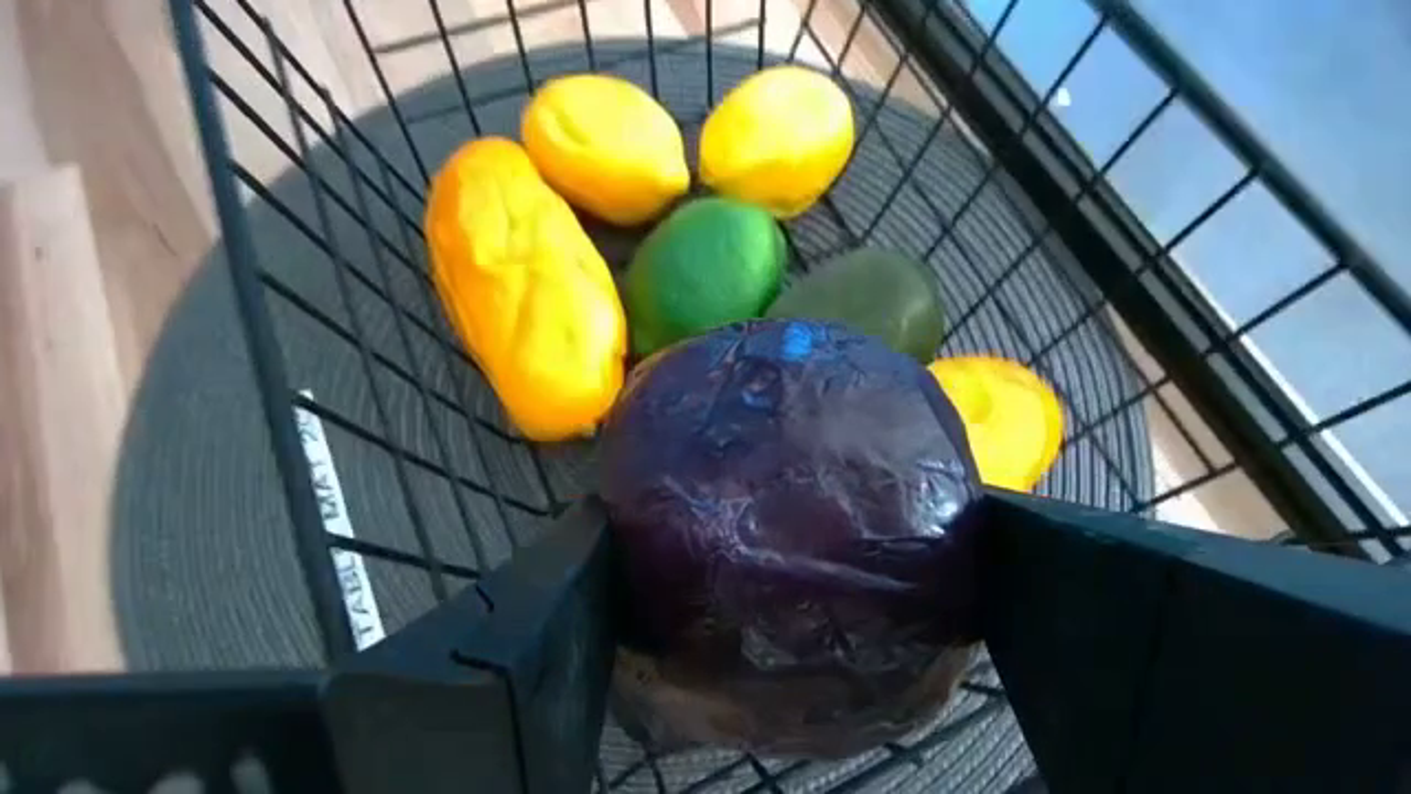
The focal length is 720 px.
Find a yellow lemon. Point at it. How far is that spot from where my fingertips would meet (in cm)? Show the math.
Where the fingertips would meet: pixel (789, 520), depth ≈ 10.9 cm
Yellow lemon: pixel (777, 135), depth ≈ 26.5 cm
Forward = object depth - fingertip depth = 26.5 - 10.9 = 15.6 cm
Right of the fingertips ≈ 1.1 cm
Down from the fingertips ≈ -11.6 cm
Straight-line distance = sqrt(forward^2 + right^2 + down^2) = sqrt(15.6^2 + 1.1^2 + (-11.6)^2) = 19.5 cm
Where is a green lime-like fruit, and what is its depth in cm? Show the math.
Position in the image: (708, 261)
Opposite edges: (623, 294), (783, 238)
Span in the image = sqrt((783 - 623)^2 + (294 - 238)^2) = 170 px
True span ≈ 6.0 cm
Distance from the camera = focal length * true span / span in the image = 720 * 6.0 / 170 = 25.4 cm
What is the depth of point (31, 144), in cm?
29.7
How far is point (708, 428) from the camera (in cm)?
9.4
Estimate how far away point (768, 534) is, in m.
0.09
